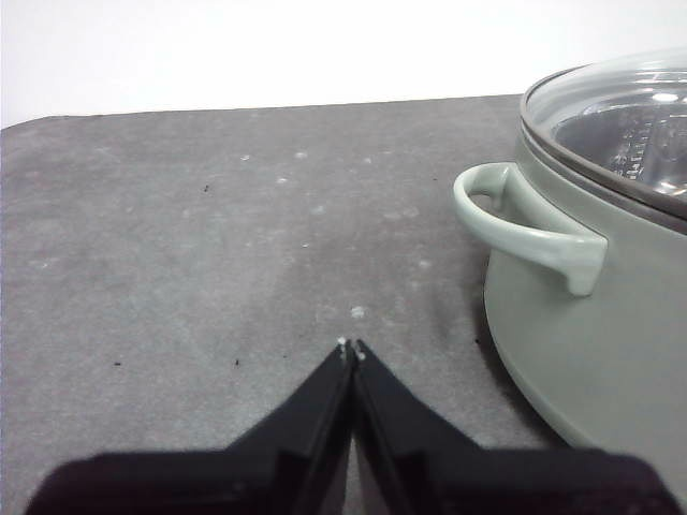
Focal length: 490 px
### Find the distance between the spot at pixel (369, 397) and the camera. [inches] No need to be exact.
4

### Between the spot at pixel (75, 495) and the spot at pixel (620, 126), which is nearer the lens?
spot at pixel (75, 495)

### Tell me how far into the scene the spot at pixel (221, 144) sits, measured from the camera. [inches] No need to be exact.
24

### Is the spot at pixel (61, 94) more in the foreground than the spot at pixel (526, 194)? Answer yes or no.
No

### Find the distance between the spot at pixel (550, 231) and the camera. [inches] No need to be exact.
7

